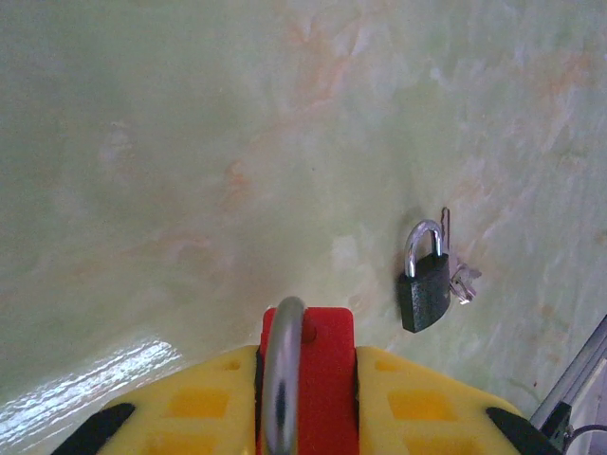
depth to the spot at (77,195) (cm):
8.6
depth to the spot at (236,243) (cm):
11.6
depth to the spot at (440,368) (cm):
22.3
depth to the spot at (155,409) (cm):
6.3
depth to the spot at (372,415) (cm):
6.4
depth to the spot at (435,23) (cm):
15.5
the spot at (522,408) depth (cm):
35.2
